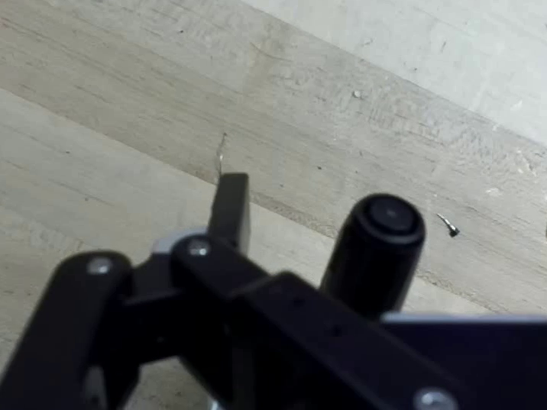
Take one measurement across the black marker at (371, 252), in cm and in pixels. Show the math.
Actual size: about 2.0 cm
Opposite edges: (336, 239), (416, 270)
Size in the image = sqrt((416 - 336)^2 + (270 - 239)^2) = 86 px
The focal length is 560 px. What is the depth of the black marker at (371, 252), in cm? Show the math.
Depth = focal length * actual size / size in the image = 560 * 2.0 / 86 = 13.0 cm
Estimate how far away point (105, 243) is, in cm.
24.2
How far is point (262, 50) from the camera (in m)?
0.281
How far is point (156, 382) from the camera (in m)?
0.230
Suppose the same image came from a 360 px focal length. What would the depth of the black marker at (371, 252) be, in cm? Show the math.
Depth = focal length * actual size / size in the image = 360 * 2.0 / 86 = 8.4 cm
